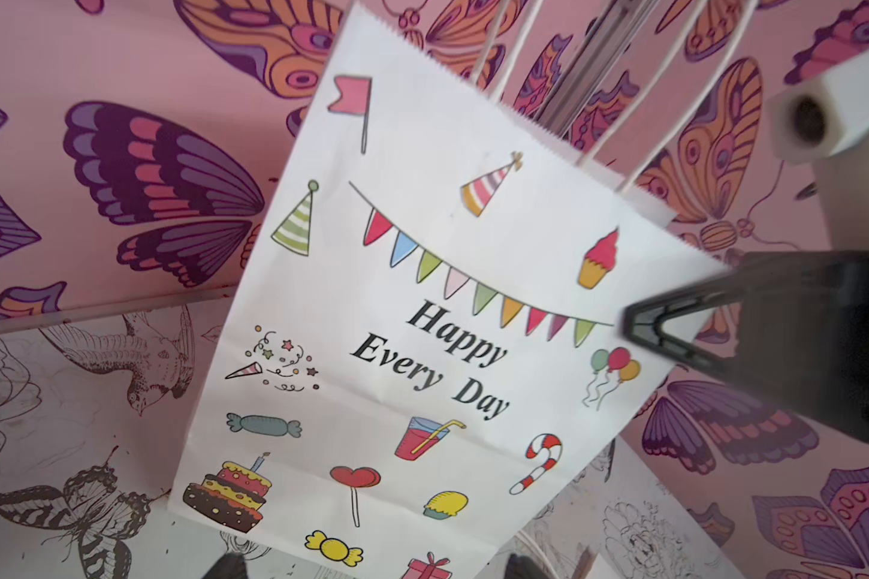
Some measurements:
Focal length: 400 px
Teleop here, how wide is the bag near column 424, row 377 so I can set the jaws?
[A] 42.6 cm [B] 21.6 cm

B

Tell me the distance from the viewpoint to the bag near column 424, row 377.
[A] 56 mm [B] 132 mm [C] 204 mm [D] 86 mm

C

